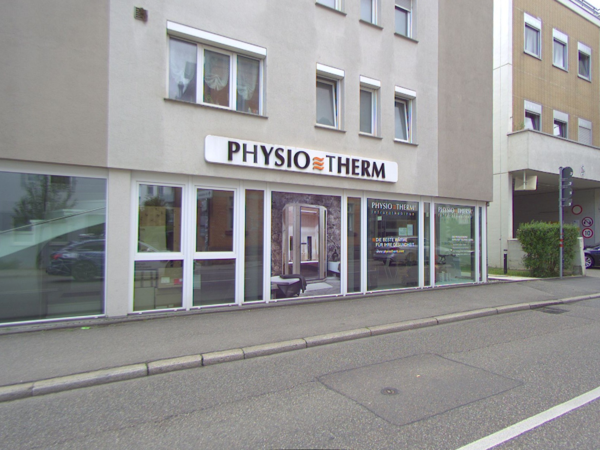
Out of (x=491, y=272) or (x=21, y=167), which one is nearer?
(x=21, y=167)

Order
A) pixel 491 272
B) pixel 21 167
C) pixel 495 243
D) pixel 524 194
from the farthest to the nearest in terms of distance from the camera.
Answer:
pixel 524 194
pixel 495 243
pixel 491 272
pixel 21 167

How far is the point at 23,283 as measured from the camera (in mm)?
7338

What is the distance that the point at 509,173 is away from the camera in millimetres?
16227

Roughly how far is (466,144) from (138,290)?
9826 mm

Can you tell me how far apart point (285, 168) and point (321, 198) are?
1.20 metres

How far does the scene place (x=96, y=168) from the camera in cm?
661

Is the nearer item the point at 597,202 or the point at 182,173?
the point at 182,173

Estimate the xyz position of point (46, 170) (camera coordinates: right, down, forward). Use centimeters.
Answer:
(-417, -86, 624)

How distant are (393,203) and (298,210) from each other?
2.86 metres

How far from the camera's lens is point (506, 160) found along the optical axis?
15.8 meters

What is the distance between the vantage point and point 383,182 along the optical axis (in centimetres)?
947

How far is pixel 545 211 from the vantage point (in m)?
22.6

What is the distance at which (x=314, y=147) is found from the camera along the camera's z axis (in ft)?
28.0

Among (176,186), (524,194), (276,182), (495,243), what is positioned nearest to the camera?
(176,186)

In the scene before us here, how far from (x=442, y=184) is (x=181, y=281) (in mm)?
7605

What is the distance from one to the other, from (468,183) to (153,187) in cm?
889

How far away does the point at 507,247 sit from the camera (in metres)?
15.7

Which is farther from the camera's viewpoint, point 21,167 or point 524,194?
point 524,194

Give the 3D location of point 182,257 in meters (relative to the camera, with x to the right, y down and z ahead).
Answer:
(-2.28, 0.61, 7.24)

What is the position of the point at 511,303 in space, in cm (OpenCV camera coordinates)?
(467, 167, 797)

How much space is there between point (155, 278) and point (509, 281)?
968cm

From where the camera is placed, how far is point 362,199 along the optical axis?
9351mm
